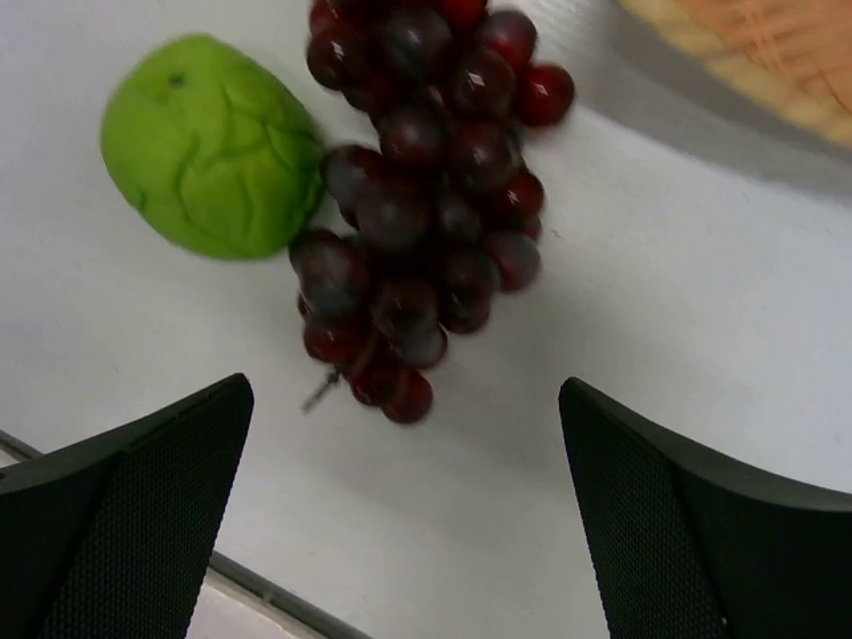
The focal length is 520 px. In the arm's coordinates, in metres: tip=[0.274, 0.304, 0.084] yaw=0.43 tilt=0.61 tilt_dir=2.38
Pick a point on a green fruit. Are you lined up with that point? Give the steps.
Green fruit: at (211, 149)
Spot straight below the gripper: (416, 368)
Error right in the image ≈ -0.064 m
Error up in the image ≈ 0.064 m
Image right, in the arm's axes = (cos(yaw), sin(yaw)) = (cos(0.43), sin(0.43)) = (0.909, 0.417)
Image up, in the arm's axes = (-sin(yaw), cos(yaw)) = (-0.417, 0.909)
Move = error right * image right + error up * image up = -0.064 * (0.909, 0.417) + 0.064 * (-0.417, 0.909) = (-0.085, 0.031) m
Target = tip + move = (0.274, 0.304) + (-0.085, 0.031) = (0.189, 0.335) m
Distance to move = sqrt((-0.085)^2 + 0.031^2) = 0.090 m
Lined up (within 0.02 m)? 0.090 >= 0.02, so no
